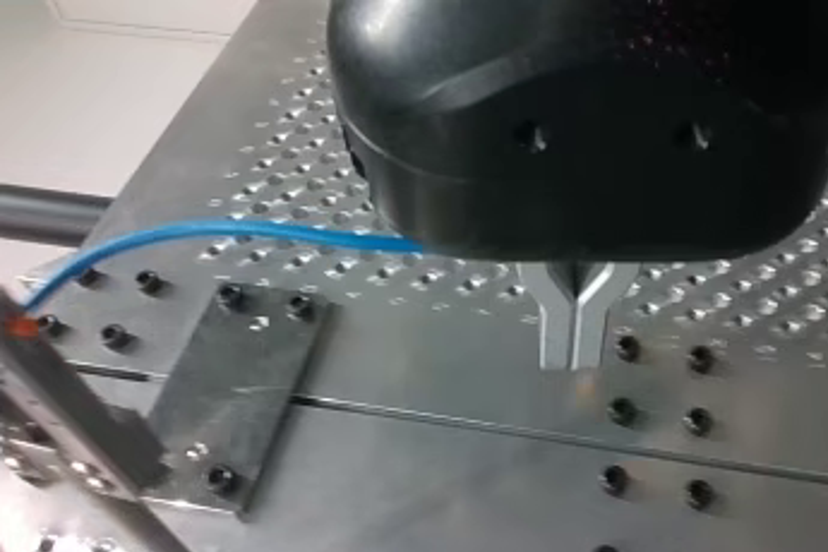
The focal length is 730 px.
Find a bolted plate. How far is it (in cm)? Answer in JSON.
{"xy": [241, 385], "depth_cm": 29.0}
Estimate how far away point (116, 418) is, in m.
0.14
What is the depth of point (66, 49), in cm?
160.0
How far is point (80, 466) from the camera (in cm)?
14.4
